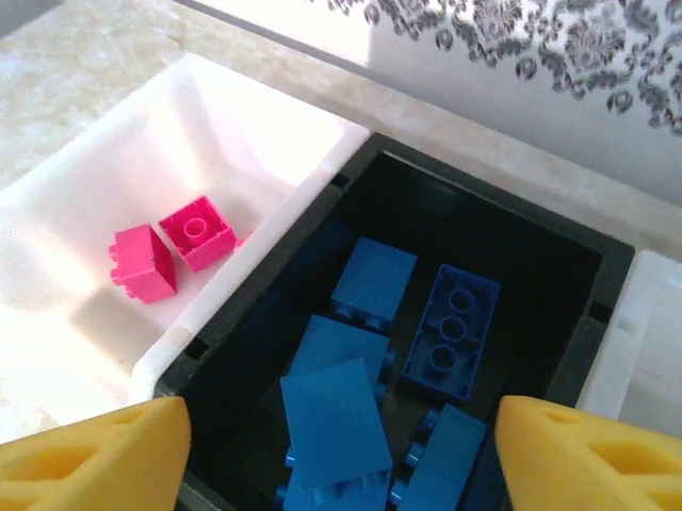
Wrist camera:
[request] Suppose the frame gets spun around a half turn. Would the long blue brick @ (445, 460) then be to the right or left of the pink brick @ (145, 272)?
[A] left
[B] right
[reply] [A] left
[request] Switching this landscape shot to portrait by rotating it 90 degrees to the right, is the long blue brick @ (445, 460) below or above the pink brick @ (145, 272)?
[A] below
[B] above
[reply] [A] below
